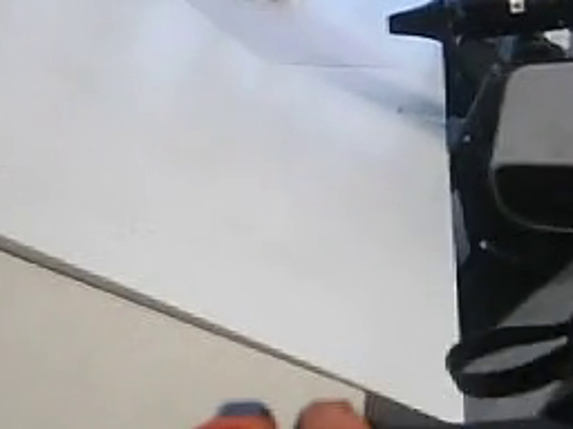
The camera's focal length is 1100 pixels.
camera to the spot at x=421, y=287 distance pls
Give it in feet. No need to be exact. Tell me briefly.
About 3 feet from the camera.
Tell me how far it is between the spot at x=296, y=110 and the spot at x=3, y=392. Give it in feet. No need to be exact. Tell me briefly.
roughly 2 feet
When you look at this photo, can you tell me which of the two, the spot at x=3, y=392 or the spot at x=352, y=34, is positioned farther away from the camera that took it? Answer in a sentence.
The farther one is the spot at x=352, y=34.
